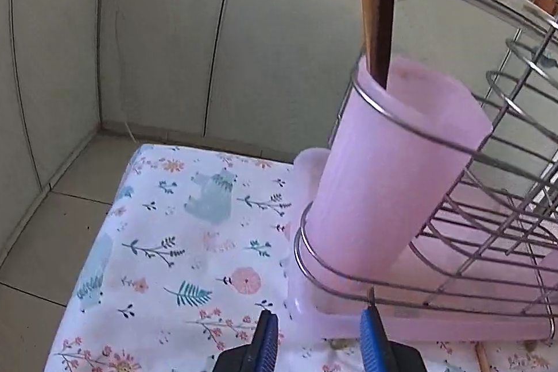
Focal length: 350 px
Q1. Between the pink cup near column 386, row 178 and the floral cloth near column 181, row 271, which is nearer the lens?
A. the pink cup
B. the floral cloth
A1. A

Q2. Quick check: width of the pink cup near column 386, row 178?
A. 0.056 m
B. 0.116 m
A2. A

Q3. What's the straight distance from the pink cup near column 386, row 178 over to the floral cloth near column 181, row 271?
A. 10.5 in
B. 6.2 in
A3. B

